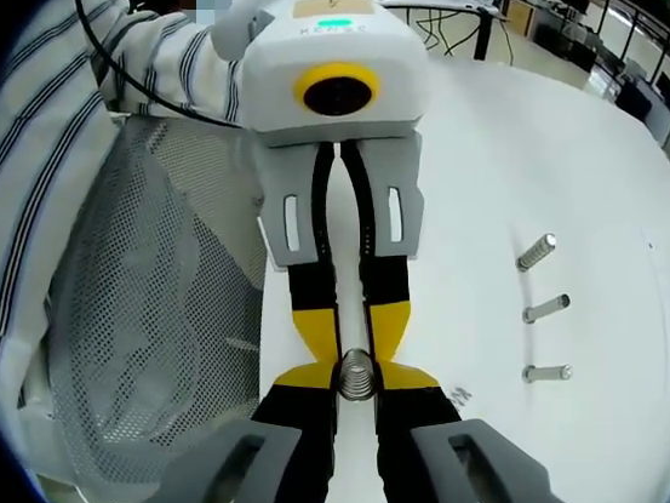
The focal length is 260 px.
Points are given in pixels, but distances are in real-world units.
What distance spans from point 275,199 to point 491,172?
268 millimetres

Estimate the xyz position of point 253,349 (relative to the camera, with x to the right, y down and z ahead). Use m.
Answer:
(-0.089, 0.106, 0.255)

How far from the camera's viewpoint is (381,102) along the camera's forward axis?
81 mm

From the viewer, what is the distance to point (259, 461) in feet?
0.14

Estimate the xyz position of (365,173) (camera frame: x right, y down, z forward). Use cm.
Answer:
(1.5, -3.8, 12.1)

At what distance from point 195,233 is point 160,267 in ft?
0.17

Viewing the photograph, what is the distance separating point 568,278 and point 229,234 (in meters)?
0.38

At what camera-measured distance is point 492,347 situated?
0.18 meters

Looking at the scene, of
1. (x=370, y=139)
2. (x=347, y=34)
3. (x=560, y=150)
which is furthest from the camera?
(x=560, y=150)

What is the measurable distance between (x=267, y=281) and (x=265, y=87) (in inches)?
7.72

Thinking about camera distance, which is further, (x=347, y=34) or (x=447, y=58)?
(x=447, y=58)

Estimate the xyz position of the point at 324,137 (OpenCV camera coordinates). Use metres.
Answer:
(-0.006, -0.052, 0.110)

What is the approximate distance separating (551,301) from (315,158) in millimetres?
204

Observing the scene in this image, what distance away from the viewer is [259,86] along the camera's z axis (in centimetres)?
6.9

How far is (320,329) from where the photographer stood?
0.12 m

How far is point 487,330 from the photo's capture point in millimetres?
192

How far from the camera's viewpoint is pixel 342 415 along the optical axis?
182 mm

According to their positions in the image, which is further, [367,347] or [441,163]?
[441,163]

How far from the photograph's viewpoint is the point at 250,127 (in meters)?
0.10

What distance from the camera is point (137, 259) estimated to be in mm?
168

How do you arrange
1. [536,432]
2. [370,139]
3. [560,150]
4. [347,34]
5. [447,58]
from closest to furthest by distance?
[347,34] → [370,139] → [536,432] → [560,150] → [447,58]

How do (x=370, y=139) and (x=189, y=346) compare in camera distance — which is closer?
(x=370, y=139)

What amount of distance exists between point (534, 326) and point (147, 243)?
1.184 ft
